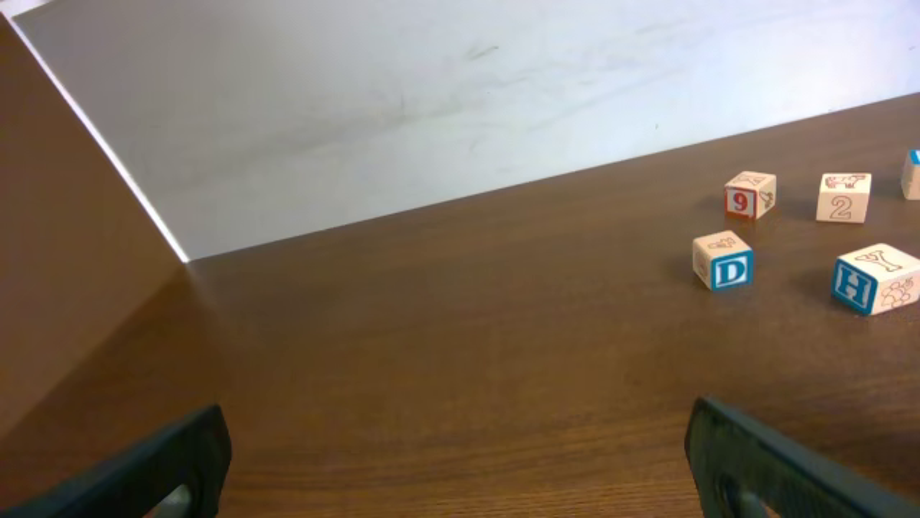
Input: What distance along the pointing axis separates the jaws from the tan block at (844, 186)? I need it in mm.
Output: 281 millimetres
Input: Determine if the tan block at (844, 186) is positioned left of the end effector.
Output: no
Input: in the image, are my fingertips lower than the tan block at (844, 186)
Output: yes
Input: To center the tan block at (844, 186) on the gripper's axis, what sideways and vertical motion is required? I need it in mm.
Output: right 300 millimetres, down 35 millimetres
